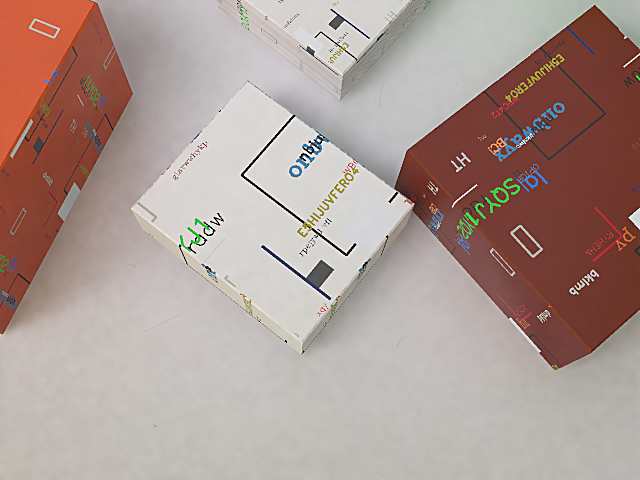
(1) Let me know the depth of the spot at (241, 279).
Solution: ~33.8 cm
(2) Give me the depth of the box seen at (545, 188).
Solution: ~33.4 cm
(3) What is the distance between the camera and the spot at (430, 381)?
Solution: ~35.8 cm
(4) The spot at (505, 355) is how far from the camera?
Solution: ~36.2 cm
(5) What's the z-distance of the spot at (225, 336) from the camera?
Solution: ~36.1 cm
(6) The spot at (129, 364): less than 58 cm from camera?
Solution: yep
(7) Tell me the distance from the viewpoint to the spot at (398, 144).
Solution: ~38.8 cm
(8) Say the depth of the spot at (275, 166).
Solution: ~35.2 cm
